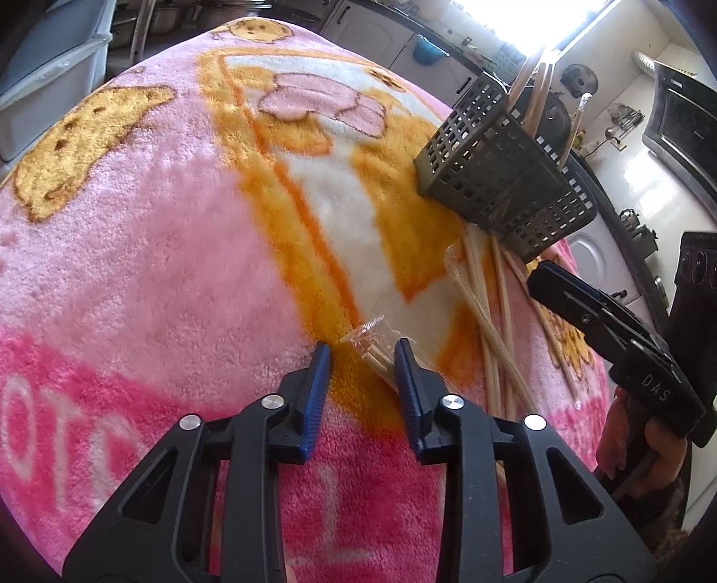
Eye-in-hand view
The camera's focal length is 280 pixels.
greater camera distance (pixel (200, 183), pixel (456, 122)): Pixel (456, 122).
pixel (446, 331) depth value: 0.16 metres.
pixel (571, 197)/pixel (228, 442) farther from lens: Pixel (571, 197).
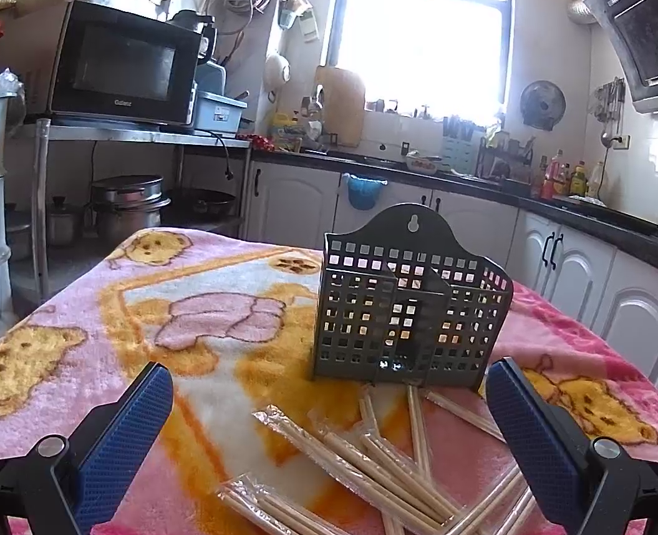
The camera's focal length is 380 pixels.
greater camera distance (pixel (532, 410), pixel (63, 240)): Pixel (63, 240).
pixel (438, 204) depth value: 1.61 metres.
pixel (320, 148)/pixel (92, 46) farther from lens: Pixel (320, 148).
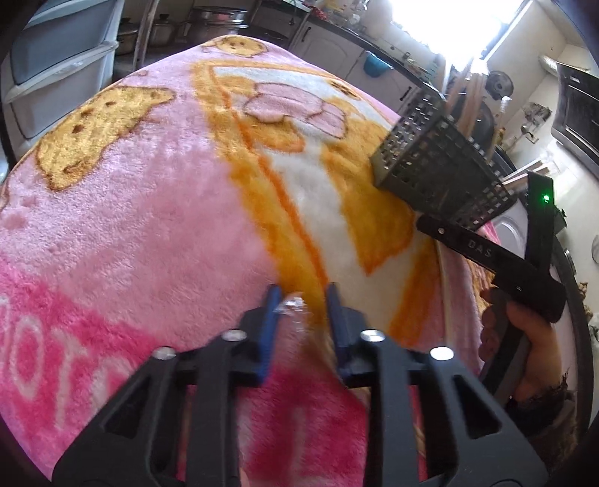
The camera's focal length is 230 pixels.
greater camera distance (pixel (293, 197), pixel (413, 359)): Pixel (293, 197).
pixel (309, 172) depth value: 0.19 metres.
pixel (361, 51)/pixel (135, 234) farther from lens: Pixel (361, 51).
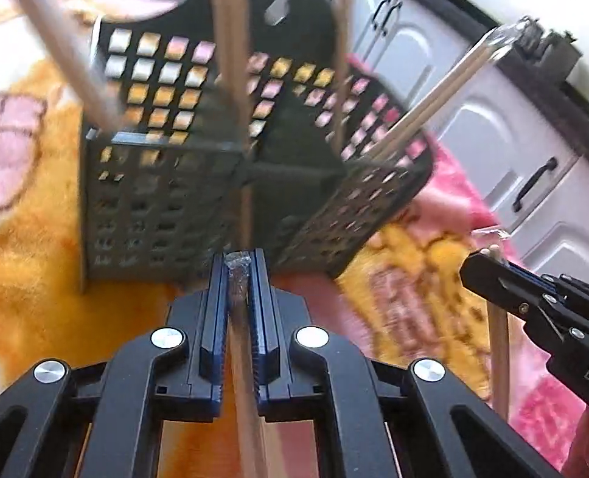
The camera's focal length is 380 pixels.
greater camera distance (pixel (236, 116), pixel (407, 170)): Pixel (407, 170).
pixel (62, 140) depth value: 0.23 metres.
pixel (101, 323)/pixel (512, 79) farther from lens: Pixel (512, 79).
